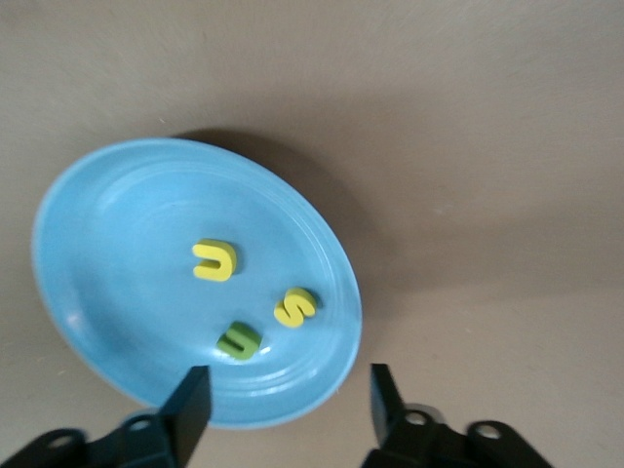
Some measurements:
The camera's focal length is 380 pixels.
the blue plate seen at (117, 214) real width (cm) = 19
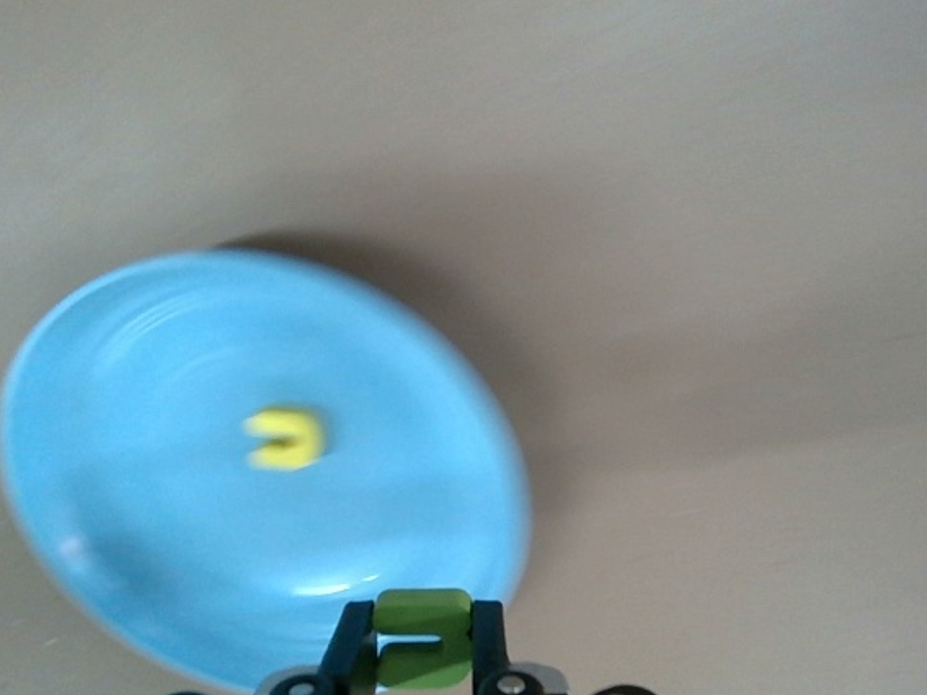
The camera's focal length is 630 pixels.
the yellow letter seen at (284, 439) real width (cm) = 3
